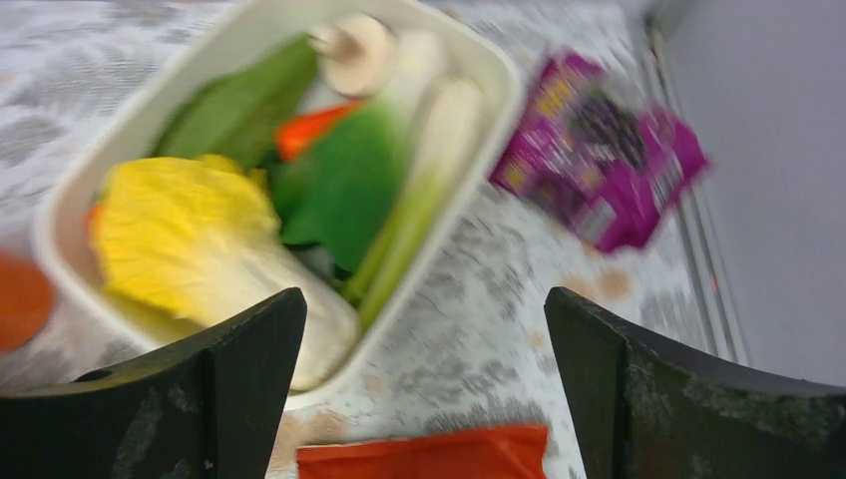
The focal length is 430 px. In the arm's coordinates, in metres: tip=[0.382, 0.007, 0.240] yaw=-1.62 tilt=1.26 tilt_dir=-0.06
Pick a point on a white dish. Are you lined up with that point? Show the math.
White dish: pixel (262, 22)
Where the gripper would land if lowered vertically: (424, 370)
Gap right in the picture ~ -0.153 m
Gap up in the picture ~ 0.311 m
Picture right, in the arm's axes = (cos(yaw), sin(yaw)) = (cos(-1.62), sin(-1.62)) = (-0.049, -0.999)
Picture up, in the arm's axes = (-sin(yaw), cos(yaw)) = (0.999, -0.049)
Move = gap right * picture right + gap up * picture up = -0.153 * (-0.049, -0.999) + 0.311 * (0.999, -0.049) = (0.318, 0.138) m
New position = tip + move = (0.382, 0.007) + (0.318, 0.138) = (0.700, 0.145) m
Length of the move = sqrt(0.318**2 + 0.138**2) = 0.347 m
Lined up (within 0.02 m)? 0.347 >= 0.02, so no
